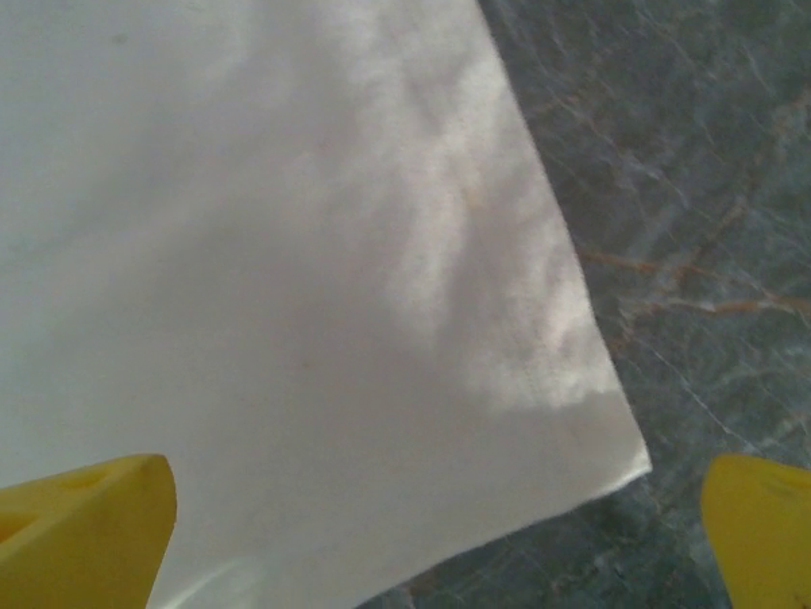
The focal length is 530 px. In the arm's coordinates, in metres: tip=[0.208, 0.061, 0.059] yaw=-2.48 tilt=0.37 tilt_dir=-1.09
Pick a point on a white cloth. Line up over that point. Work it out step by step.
White cloth: at (292, 277)
Going straight down, the gripper lands at: (425, 395)
Offset right in the picture ~ -0.035 m
Offset up in the picture ~ 0.032 m
Picture right, in the arm's axes = (cos(yaw), sin(yaw)) = (cos(-2.48), sin(-2.48)) = (-0.789, -0.614)
Picture up, in the arm's axes = (-sin(yaw), cos(yaw)) = (0.614, -0.789)
Move = offset right * picture right + offset up * picture up = -0.035 * (-0.789, -0.614) + 0.032 * (0.614, -0.789) = (0.047, -0.004) m
Goal = tip + move = (0.208, 0.061) + (0.047, -0.004) = (0.255, 0.057) m
Distance to move = sqrt(0.047**2 + (-0.004)**2) = 0.047 m
Lined up before the move (within 0.02 m)? 0.047 >= 0.02, so no
